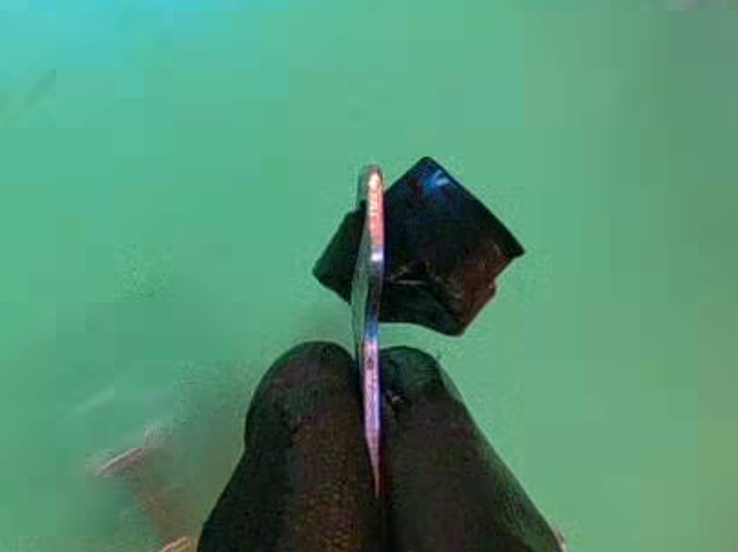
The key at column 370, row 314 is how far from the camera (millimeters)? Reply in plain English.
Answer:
The key at column 370, row 314 is at a depth of 91 mm.
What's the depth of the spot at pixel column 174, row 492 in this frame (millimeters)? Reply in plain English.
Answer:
From where the picture was taken, the spot at pixel column 174, row 492 is about 133 mm away.
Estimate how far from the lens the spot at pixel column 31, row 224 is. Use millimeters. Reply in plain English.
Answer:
From the viewpoint of this photo, the spot at pixel column 31, row 224 is 122 mm away.
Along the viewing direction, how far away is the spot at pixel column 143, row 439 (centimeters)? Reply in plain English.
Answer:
The camera is separated from the spot at pixel column 143, row 439 by 13.0 cm.
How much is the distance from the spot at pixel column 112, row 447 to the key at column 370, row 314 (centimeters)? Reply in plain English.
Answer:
The spot at pixel column 112, row 447 and the key at column 370, row 314 are 6.5 cm apart.
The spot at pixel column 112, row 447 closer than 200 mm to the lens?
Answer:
Yes
